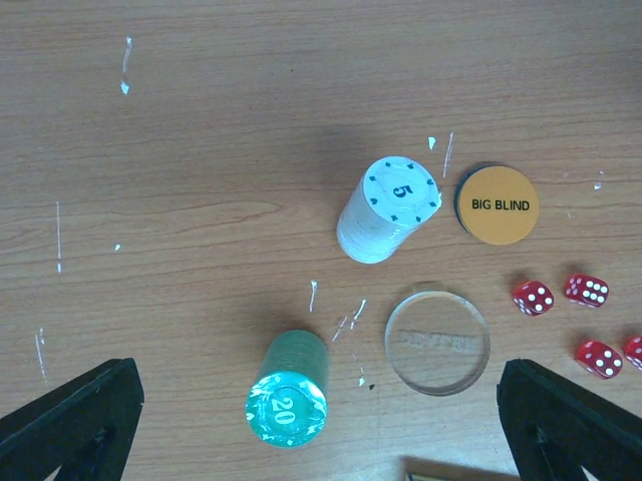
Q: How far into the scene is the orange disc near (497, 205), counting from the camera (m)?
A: 0.237 m.
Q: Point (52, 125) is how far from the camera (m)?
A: 0.260 m.
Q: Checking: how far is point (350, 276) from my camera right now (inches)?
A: 9.6 in.
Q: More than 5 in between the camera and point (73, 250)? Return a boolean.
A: True
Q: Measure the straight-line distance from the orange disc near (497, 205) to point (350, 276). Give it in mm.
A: 99 mm.
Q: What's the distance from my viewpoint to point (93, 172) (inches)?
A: 10.1 in.
